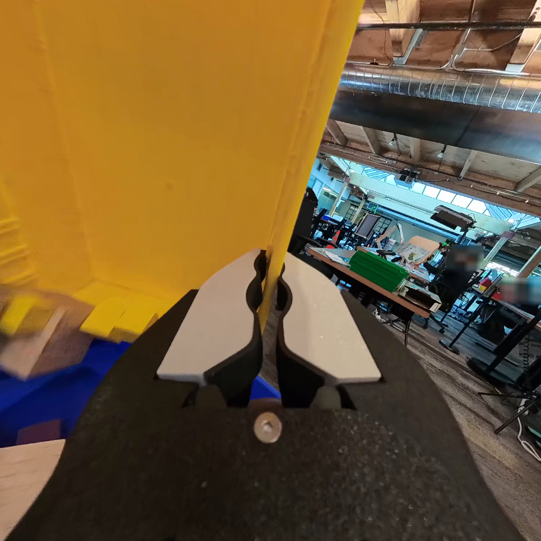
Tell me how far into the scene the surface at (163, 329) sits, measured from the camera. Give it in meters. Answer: roughly 0.076 meters
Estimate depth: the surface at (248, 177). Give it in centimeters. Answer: roughly 16.9 centimeters
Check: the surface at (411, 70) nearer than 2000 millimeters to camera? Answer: nope
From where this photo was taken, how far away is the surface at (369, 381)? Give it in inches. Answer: roughly 2.5 inches
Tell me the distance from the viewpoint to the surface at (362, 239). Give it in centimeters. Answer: roughly 315.4 centimeters
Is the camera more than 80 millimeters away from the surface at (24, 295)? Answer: yep
